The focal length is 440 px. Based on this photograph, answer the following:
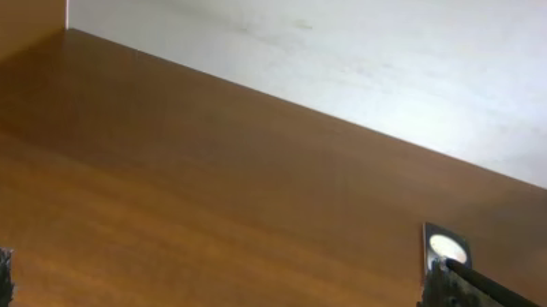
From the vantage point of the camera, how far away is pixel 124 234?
546mm

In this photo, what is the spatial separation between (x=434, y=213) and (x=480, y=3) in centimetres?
39.2

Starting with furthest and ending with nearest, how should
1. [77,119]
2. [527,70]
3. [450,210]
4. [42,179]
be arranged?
[527,70] > [450,210] > [77,119] > [42,179]

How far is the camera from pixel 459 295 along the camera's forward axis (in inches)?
3.68

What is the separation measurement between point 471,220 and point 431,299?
77.7cm

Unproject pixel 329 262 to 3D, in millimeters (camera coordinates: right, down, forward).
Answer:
(73, 147, 622)

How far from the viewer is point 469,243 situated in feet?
2.482

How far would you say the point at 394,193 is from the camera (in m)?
0.813

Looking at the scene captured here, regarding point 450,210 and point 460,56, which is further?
point 460,56

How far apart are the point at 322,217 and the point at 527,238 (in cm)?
38.9

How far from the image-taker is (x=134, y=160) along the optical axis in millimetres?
664

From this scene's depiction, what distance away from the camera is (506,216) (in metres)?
0.864

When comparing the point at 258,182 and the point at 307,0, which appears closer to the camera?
the point at 258,182

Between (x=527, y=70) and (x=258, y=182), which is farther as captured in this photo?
(x=527, y=70)

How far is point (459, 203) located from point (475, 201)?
44 millimetres

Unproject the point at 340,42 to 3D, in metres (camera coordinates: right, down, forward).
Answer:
(0.133, -0.224, 0.902)

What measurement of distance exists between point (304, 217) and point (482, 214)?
1.193 feet

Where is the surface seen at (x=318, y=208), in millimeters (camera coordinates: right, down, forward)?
(67, 84, 709)

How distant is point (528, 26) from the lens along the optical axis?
841 millimetres

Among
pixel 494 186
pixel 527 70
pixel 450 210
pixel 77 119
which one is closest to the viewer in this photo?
pixel 77 119

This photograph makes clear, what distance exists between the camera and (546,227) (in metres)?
0.875

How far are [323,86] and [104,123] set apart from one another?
46.6 cm

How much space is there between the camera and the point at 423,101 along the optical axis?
0.940 meters
